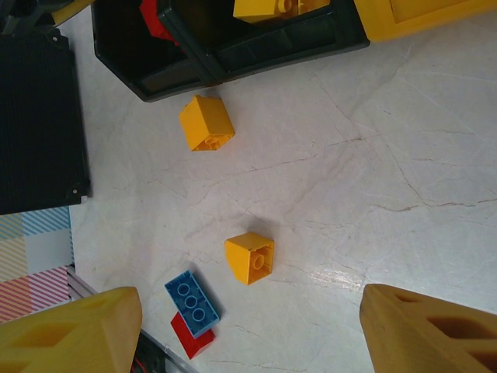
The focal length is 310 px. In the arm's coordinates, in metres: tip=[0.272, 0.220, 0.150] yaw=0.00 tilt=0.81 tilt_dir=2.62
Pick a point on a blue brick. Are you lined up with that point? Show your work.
Blue brick: at (199, 315)
Where the gripper would land if lowered straight down: (395, 226)
Error right in the picture ≈ -0.190 m
Error up in the picture ≈ -0.120 m
Picture right, in the arm's axes = (cos(yaw), sin(yaw)) = (cos(0.00), sin(0.00)) = (1.000, 0.000)
Picture up, in the arm's axes = (-sin(yaw), cos(yaw)) = (0.000, 1.000)
Move = error right × picture right + error up × picture up = -0.190 × (1.000, 0.000) + (-0.120) × (0.000, 1.000) = (-0.190, -0.120) m
Target = tip + move = (0.272, 0.220) + (-0.190, -0.120) = (0.082, 0.100) m
Distance to move = √((-0.190)² + (-0.120)²) = 0.225 m
Lined up (within 0.02 m)? 0.225 ≥ 0.02, so no
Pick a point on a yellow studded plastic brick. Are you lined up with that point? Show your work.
Yellow studded plastic brick: at (206, 123)
Where the gripper would land if lowered straight down: (395, 226)
Error right in the picture ≈ -0.146 m
Error up in the picture ≈ 0.076 m
Picture right, in the arm's axes = (cos(yaw), sin(yaw)) = (cos(0.00), sin(0.00)) = (1.000, 0.000)
Picture up, in the arm's axes = (-sin(yaw), cos(yaw)) = (0.000, 1.000)
Move = error right × picture right + error up × picture up = -0.146 × (1.000, 0.000) + 0.076 × (0.000, 1.000) = (-0.146, 0.076) m
Target = tip + move = (0.272, 0.220) + (-0.146, 0.076) = (0.126, 0.296) m
Distance to move = √((-0.146)² + 0.076²) = 0.165 m
Lined up (within 0.02 m)? 0.165 ≥ 0.02, so no
